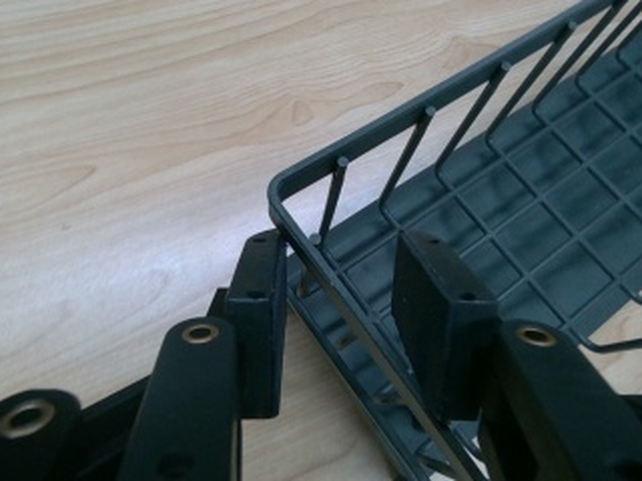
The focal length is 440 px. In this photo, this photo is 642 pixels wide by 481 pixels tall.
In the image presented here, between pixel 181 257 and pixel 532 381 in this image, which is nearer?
pixel 532 381

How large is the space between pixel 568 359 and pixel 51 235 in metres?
0.201

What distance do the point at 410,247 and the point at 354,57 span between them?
18.0 centimetres

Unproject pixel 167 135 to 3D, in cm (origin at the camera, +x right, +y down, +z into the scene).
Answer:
(-7.7, -5.3, 21.3)

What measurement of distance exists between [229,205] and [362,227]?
6.3cm

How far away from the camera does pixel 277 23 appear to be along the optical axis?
246 mm

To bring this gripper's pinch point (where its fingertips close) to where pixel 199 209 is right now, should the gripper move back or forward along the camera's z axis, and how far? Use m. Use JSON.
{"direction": "forward", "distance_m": 0.088}

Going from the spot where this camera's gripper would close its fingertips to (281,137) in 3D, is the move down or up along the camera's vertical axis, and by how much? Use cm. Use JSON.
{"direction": "up", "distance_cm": 6.0}

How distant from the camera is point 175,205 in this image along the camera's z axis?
201 mm

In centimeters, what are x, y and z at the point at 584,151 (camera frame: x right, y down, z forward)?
(14.0, -4.8, 23.8)

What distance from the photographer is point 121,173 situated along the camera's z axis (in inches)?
8.00

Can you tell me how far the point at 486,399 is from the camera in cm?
7.6

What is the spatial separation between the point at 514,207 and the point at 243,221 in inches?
5.23

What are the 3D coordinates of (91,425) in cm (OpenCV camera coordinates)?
(-3.3, 2.7, 6.0)

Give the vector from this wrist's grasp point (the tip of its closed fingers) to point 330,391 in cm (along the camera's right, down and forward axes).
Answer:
(0.0, 5.5, 6.7)

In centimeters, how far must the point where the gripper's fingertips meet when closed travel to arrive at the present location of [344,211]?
9.7

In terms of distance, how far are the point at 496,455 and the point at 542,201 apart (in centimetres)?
17.3

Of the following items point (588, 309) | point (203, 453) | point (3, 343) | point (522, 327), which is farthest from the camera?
point (588, 309)

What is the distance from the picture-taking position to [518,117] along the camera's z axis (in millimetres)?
239

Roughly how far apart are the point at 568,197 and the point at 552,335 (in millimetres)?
180

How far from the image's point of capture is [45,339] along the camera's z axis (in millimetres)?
174

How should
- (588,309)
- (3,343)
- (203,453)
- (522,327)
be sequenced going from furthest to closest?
(588,309) → (3,343) → (522,327) → (203,453)

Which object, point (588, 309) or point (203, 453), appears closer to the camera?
point (203, 453)

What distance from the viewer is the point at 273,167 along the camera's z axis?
8.42 inches

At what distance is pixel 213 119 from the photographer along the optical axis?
0.720 ft

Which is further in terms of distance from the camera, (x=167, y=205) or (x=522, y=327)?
(x=167, y=205)

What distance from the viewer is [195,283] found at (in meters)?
0.190
